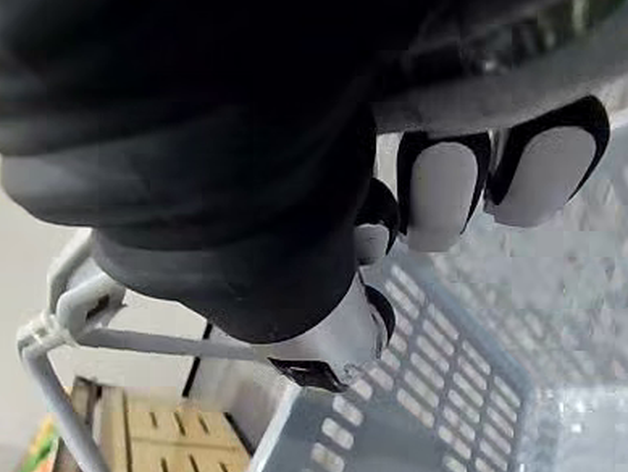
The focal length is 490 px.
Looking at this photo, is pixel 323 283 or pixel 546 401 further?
pixel 546 401

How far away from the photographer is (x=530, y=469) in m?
0.300

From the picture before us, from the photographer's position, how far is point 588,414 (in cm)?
30.2

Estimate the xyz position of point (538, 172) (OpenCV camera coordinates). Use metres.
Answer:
(0.046, -0.013, 0.100)

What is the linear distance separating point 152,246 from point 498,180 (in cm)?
7.2

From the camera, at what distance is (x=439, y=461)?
0.288 meters

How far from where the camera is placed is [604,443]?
28.6 cm

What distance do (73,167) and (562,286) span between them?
27.0cm

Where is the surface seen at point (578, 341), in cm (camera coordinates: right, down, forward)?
(16.6, 6.6, 29.2)

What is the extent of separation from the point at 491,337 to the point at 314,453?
145mm

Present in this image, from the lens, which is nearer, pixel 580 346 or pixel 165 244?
pixel 165 244

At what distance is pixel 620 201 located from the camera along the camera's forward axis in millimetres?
209

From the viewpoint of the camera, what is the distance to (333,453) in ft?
0.796

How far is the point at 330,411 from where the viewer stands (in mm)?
244

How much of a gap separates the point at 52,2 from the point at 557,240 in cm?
24.8

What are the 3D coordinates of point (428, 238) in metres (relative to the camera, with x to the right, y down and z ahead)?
(0.027, 0.001, 0.115)

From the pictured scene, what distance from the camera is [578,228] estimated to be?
0.232 meters

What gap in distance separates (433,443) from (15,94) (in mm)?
295

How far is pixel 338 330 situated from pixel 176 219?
4.9 cm

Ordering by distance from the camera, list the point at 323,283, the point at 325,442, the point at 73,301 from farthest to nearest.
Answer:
the point at 325,442 > the point at 73,301 > the point at 323,283

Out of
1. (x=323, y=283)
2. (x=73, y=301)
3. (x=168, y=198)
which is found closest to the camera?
(x=168, y=198)

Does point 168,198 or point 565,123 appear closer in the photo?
point 168,198

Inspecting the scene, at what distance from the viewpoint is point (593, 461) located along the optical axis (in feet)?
0.930
